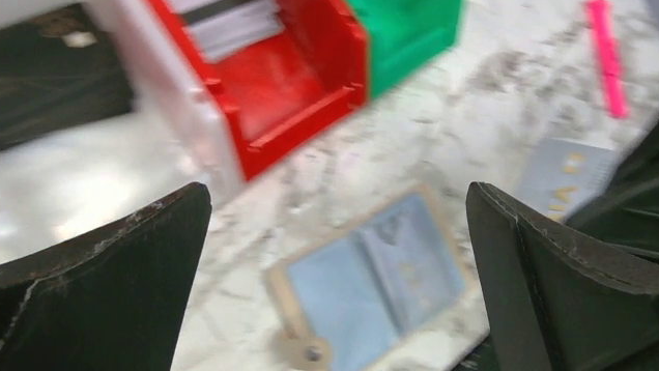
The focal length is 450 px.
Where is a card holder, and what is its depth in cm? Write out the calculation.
Pixel: (359, 290)
Opposite edges: (283, 338), (454, 243)
Size in pixels = √((454 − 283)² + (338 − 243)²) = 196 px
True size ≈ 16.2 cm
Distance from the camera = focal length × true size / size in pixels = 450 × 16.2 / 196 = 37.2 cm
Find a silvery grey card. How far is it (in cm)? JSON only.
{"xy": [566, 176], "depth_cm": 48.0}
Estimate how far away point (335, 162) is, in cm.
37.0
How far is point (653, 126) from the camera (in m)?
0.259
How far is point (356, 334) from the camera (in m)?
0.337
